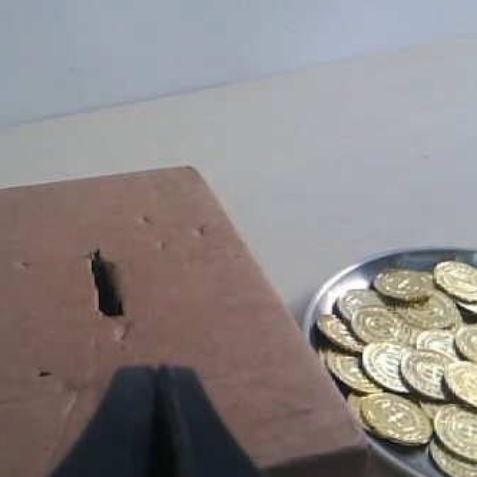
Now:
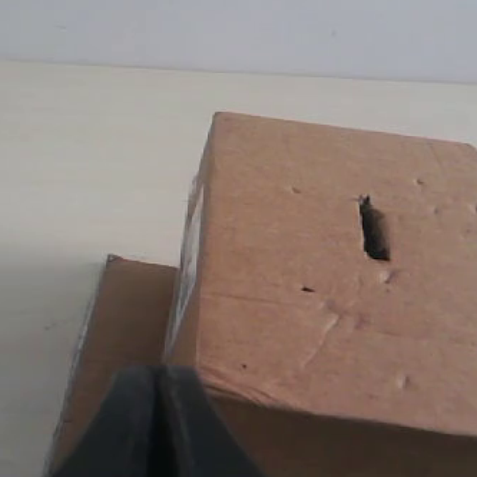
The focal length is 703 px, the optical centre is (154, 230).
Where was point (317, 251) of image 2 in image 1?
[51, 326]
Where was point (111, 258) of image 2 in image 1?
out of view
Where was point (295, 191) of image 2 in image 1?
[26, 265]
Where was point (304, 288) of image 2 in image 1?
[41, 373]
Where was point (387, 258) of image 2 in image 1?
[121, 311]
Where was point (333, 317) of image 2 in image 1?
[72, 396]
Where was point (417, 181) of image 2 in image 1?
[143, 218]
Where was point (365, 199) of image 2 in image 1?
[96, 253]
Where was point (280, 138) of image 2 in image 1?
[5, 210]
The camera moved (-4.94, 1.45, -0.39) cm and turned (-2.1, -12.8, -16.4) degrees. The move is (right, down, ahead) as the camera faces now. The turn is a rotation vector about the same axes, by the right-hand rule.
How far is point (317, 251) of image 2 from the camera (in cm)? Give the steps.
Same point in image 1: (51, 326)
Lens distortion: small
With the camera's turn undone = (51, 326) rotated by (2.1, 12.8, 16.4) degrees = (188, 289)
Parallax in x = 188 - 317 = -129 px
Pixels from centre = 188 - 154 = 34 px
Depth = (focal length × move right - pixels from centre × move ahead) / parallax = (703 × (-4.94) - 34 × (-0.39)) / (-129) = (-3472.82 - (-13.26)) / (-129) = -3459.56 / (-129) = 26.8 cm
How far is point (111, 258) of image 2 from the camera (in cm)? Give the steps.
Same point in image 1: out of view, so can't triangulate
Depth by eye ≈ 42.1 cm
